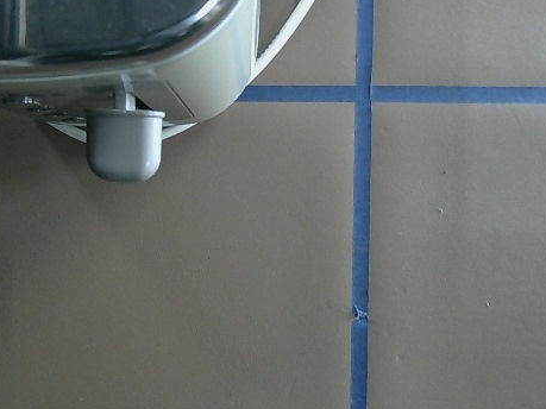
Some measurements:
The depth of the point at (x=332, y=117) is 0.34 m.
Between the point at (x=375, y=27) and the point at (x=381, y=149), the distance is 0.07 m.
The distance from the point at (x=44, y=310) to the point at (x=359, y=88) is 0.23 m.
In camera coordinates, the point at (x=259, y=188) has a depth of 0.34 m.
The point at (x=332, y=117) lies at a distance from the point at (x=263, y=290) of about 0.11 m.
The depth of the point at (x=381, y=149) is 0.34 m.
